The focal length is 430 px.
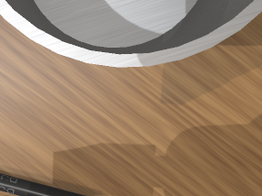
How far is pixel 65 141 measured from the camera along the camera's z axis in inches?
7.41

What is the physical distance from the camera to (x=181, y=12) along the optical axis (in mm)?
181

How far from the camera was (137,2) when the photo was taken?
179mm

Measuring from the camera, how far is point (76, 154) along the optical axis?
0.189 meters

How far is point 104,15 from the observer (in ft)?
0.585

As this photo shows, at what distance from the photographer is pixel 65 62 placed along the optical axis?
184mm

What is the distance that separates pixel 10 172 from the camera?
0.188 meters

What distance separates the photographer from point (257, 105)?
0.192m
